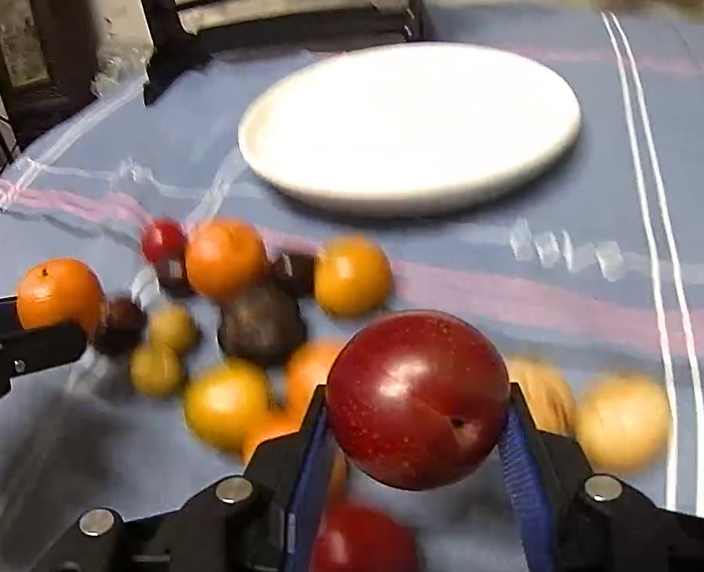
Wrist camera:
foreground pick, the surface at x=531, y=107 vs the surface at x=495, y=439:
The surface at x=495, y=439
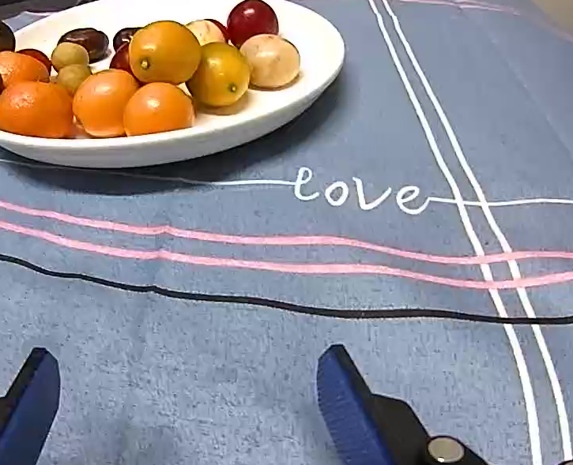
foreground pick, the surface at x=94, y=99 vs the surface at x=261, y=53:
The surface at x=94, y=99
